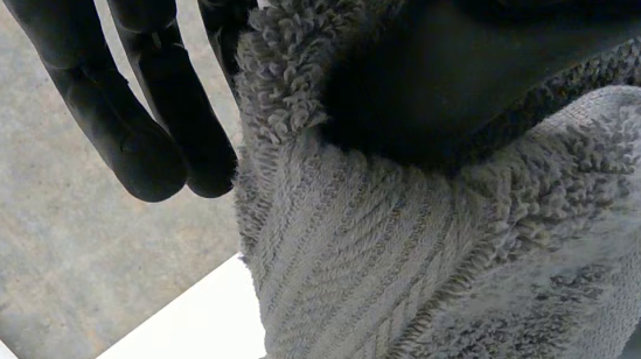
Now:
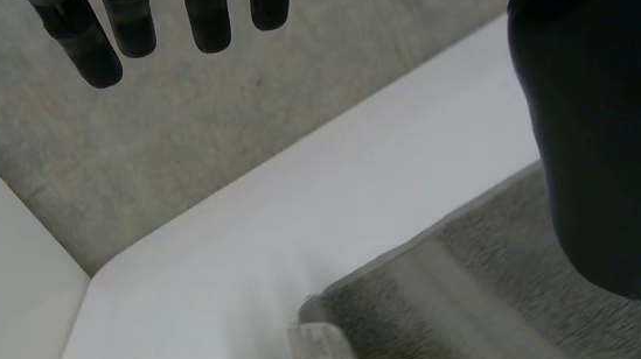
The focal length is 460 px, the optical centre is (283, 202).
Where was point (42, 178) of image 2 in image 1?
[5, 295]
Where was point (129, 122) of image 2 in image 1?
[90, 233]
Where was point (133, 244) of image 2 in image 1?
[99, 355]
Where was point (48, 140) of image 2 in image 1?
[11, 257]
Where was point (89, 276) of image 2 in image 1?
out of view
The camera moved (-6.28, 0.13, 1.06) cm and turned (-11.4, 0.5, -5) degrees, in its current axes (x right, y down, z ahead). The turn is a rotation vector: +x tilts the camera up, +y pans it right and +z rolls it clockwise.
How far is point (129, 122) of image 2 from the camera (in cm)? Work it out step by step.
Match in image 1: (90, 233)
Lens distortion: small
Without the rotation = (90, 233) rotated by (11.4, -0.5, 5) degrees = (85, 124)
Shift in x = 85 - 129 = -44 px
Pixels from centre = 85 - 283 = -198 px
Depth = (focal length · move right - pixels from centre · move ahead) / shift = (460 · (-6.28) - (-198) · 1.06) / (-44) = (-2888.8 - (-209.88)) / (-44) = -2678.92 / (-44) = 60.9 cm
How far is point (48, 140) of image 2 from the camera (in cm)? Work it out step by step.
Match in image 1: (11, 257)
Lens distortion: small
Without the rotation = (11, 257) rotated by (11.4, -0.5, 5) degrees = (5, 141)
Shift in x = 5 - 48 = -43 px
Pixels from centre = 5 - 283 = -278 px
Depth = (focal length · move right - pixels from centre · move ahead) / shift = (460 · (-6.28) - (-278) · 1.06) / (-43) = (-2888.8 - (-294.68)) / (-43) = -2594.12 / (-43) = 60.3 cm
